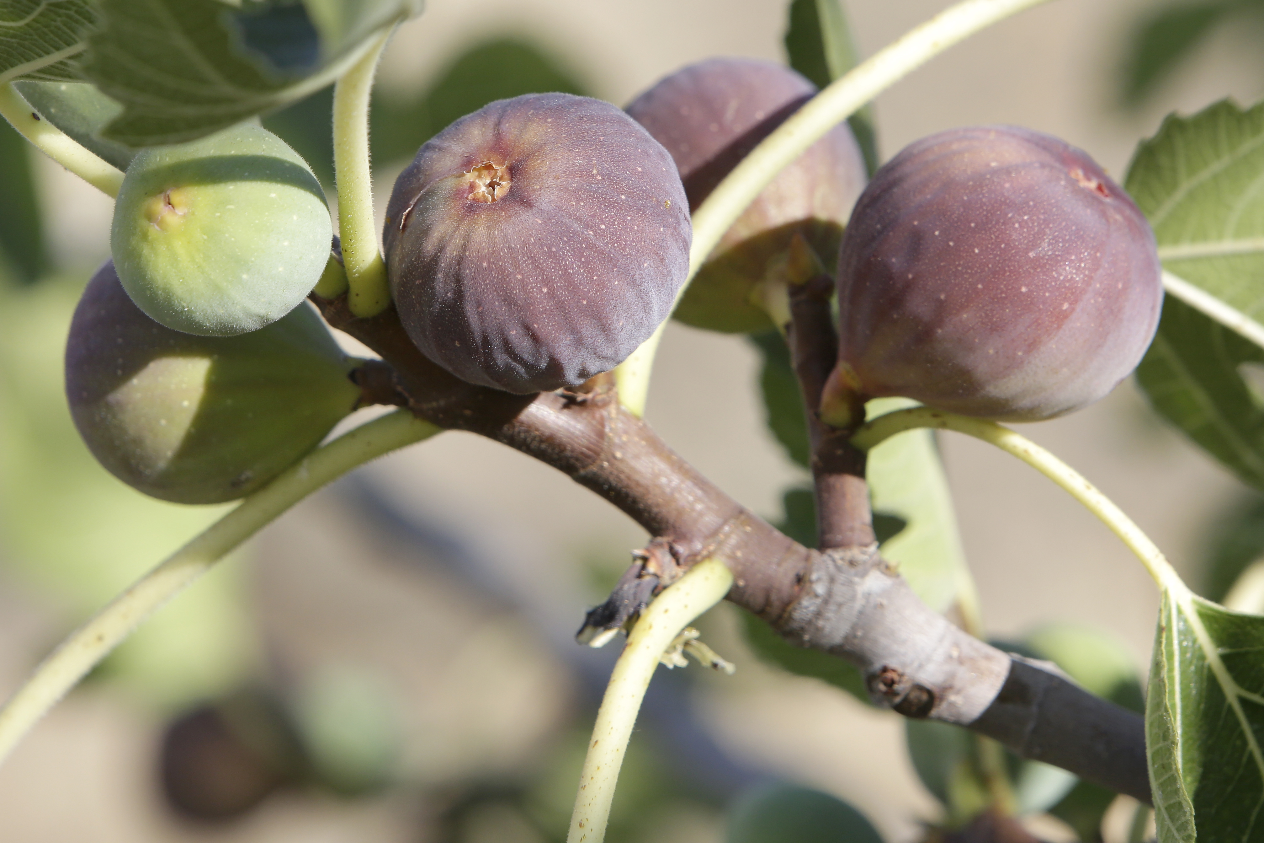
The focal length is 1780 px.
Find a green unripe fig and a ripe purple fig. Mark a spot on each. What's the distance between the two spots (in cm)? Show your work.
Green unripe fig: at (201, 395), depth ≈ 27.2 cm
Ripe purple fig: at (991, 280), depth ≈ 26.2 cm
Difference across the image ≈ 12.0 cm
Depth difference = 27.2 − 26.2 = 1.0 cm
Straight-line distance = √(difference across the image² + depth difference²) = √(12.0² + 1.0²) = 12.0 cm
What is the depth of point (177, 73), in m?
0.205
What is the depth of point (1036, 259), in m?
0.263
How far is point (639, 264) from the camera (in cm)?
24.5
